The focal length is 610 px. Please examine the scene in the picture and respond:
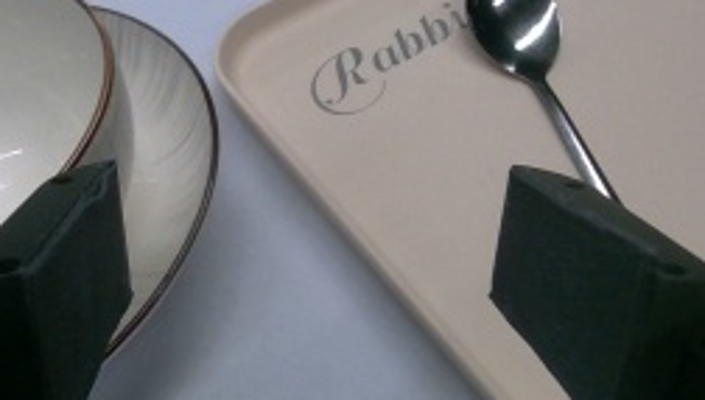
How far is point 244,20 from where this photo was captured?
25.4 centimetres

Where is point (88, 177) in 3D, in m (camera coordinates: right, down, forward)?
(-0.043, -0.004, 0.094)

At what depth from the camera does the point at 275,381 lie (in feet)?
0.582

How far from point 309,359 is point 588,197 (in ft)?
0.355

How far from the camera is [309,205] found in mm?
215

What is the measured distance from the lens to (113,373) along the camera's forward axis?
17.8cm

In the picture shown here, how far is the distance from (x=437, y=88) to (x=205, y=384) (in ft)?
0.464

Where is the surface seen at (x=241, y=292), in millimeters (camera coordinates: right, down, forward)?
(-36, 30, 195)

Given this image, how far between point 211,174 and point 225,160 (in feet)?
0.156

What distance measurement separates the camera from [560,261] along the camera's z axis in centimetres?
9.5

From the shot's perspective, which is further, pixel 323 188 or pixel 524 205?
pixel 323 188

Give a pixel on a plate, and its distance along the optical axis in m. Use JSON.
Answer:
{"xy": [177, 144], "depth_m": 0.209}

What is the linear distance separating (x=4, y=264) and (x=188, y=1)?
241 millimetres

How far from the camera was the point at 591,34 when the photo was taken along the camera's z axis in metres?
0.258

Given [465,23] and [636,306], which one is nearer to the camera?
[636,306]

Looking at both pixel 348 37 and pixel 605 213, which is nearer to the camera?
pixel 605 213

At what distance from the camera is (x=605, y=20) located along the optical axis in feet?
0.861

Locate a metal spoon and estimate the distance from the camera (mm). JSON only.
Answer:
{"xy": [527, 43], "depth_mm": 244}

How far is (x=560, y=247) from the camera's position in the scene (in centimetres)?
9.5
